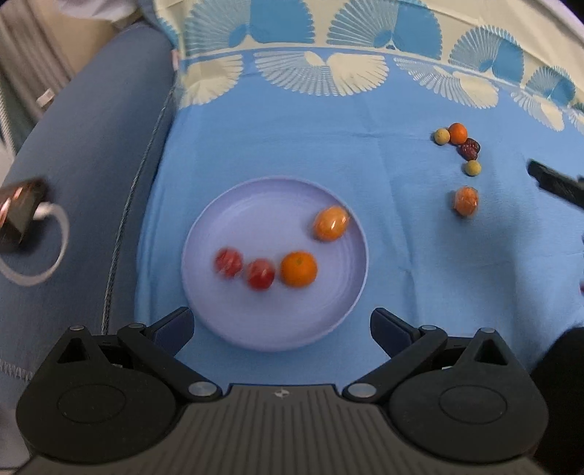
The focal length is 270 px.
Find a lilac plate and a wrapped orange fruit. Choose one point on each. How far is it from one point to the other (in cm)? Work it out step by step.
Lilac plate: at (277, 329), depth ≈ 26.9 cm
Wrapped orange fruit: at (330, 223), depth ≈ 28.9 cm
Offset across the image ≈ 12.3 cm
Depth offset = 28.9 − 26.9 = 2.0 cm
Total distance = √(offset across the image² + depth offset²) = √(12.3² + 2.0²) = 12.5 cm
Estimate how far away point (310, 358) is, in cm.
25.7
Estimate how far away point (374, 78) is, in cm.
44.5
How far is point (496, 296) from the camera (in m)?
0.26
